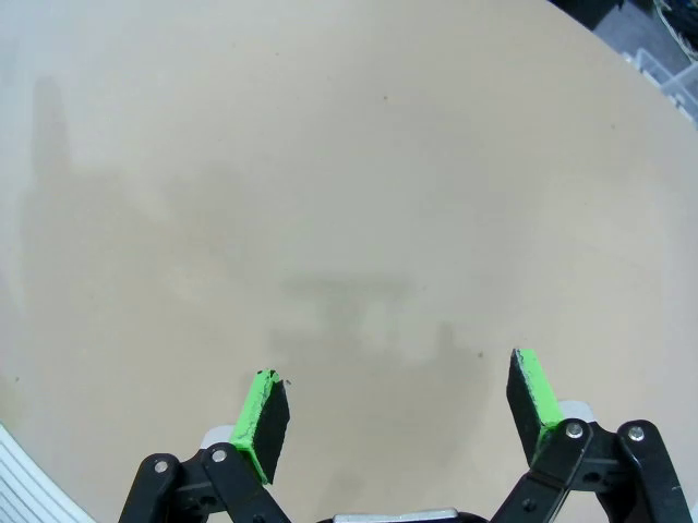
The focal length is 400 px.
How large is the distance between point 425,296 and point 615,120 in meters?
0.240

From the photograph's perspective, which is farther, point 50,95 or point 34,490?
point 50,95

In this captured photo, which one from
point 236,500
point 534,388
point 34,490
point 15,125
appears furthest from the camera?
point 15,125

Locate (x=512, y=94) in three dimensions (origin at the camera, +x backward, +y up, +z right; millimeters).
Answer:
(-276, 143, 134)

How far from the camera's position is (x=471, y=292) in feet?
0.832

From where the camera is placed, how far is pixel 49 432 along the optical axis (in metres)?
0.237

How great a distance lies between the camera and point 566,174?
266mm

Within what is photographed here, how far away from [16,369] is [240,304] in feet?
0.696

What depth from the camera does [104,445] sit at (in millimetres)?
237

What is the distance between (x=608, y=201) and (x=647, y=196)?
0.050m

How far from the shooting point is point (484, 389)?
0.801ft

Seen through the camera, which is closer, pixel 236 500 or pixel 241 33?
pixel 236 500

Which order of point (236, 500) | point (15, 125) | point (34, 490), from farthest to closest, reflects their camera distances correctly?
point (15, 125) → point (34, 490) → point (236, 500)

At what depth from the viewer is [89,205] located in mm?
264

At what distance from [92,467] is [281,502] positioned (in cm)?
14.9

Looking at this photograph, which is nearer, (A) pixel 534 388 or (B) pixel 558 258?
(A) pixel 534 388

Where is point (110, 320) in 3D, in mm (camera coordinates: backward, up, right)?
(-251, -34, -166)

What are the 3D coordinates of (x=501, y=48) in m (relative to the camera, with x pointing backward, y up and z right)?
(-0.282, 0.191, 0.134)

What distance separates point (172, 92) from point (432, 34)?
0.217m

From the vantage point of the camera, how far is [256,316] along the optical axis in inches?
9.90

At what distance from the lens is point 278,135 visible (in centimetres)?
27.0

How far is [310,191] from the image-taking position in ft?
0.865

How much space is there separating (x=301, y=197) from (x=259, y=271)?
5.7 centimetres
